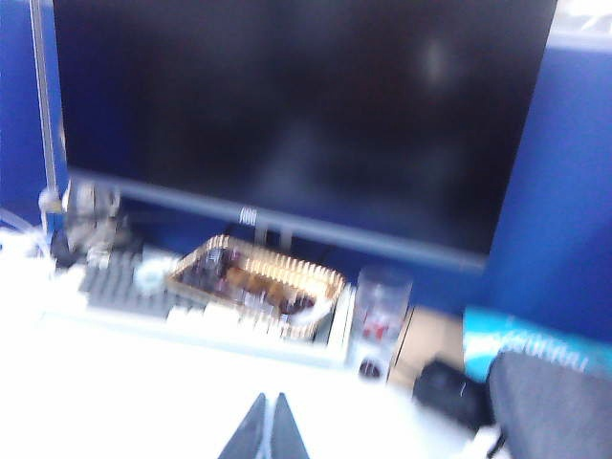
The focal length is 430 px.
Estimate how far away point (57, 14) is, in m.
0.578
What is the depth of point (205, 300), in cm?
60.6
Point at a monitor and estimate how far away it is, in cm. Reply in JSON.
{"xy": [306, 124], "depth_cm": 52.7}
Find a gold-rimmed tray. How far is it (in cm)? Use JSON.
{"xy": [256, 273], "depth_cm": 66.3}
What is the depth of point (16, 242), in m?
0.768
